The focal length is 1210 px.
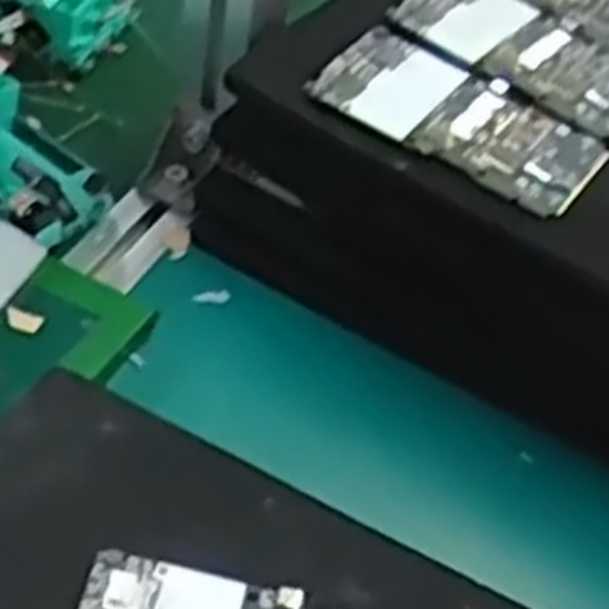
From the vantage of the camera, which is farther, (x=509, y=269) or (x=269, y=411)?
(x=269, y=411)

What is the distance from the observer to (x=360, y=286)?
580 millimetres

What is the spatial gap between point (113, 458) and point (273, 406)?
0.462 ft

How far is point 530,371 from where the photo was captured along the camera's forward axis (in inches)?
21.39

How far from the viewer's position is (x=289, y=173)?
57.6 centimetres

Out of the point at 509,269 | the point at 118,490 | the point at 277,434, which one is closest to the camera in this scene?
the point at 118,490

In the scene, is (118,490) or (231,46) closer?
(118,490)

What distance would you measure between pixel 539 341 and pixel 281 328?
0.130 meters

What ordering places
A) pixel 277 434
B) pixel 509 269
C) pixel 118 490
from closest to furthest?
pixel 118 490
pixel 509 269
pixel 277 434

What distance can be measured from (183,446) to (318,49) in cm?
20.2

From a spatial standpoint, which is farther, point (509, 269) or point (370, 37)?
point (370, 37)

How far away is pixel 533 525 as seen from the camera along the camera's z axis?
0.553 meters

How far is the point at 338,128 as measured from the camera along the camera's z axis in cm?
54.4

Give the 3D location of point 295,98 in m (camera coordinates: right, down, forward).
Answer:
(-0.004, -0.090, 0.547)

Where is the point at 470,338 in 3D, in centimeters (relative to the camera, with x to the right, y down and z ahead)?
(7.5, 1.6, 55.5)

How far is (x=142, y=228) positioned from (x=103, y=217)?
27 millimetres

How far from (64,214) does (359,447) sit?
0.184 meters

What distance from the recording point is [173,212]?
0.628 meters

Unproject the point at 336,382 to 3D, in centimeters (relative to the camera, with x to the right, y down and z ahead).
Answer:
(1.5, 3.8, 58.2)

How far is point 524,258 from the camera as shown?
514mm

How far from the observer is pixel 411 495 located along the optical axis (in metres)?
0.564

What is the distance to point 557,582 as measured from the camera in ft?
1.785

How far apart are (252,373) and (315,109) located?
0.128 m
